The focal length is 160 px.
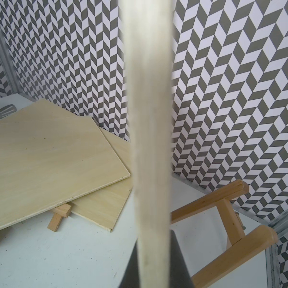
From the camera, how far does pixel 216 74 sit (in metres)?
0.393

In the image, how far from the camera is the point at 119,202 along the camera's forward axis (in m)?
0.453

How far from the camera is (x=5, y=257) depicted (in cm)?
31.6

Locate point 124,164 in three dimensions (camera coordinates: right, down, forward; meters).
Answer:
(-0.065, 0.064, 0.535)

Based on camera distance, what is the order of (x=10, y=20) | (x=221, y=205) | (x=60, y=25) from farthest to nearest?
1. (x=10, y=20)
2. (x=60, y=25)
3. (x=221, y=205)

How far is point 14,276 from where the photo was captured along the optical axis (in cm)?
30.1

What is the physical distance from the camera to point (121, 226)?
41.4 centimetres

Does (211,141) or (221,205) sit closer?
(221,205)

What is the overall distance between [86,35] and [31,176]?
0.410 metres

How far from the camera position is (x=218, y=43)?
0.361 metres

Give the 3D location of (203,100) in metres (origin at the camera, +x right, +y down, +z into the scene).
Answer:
(0.155, -0.107, 0.435)

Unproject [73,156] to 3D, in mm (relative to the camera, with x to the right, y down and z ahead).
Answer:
(-213, 35, 479)

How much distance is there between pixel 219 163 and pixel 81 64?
1.792 feet

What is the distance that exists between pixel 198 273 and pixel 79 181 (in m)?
0.329

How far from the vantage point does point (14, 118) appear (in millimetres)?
552

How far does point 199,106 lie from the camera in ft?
1.465

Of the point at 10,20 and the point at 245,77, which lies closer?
the point at 245,77

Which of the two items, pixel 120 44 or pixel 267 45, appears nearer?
pixel 267 45

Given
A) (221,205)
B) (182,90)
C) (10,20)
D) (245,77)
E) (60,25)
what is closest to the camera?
(221,205)

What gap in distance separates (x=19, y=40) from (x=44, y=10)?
20.3 cm

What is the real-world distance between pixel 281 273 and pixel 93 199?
21.96 inches

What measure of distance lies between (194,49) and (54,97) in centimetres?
59.7

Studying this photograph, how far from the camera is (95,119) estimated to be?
0.653 m
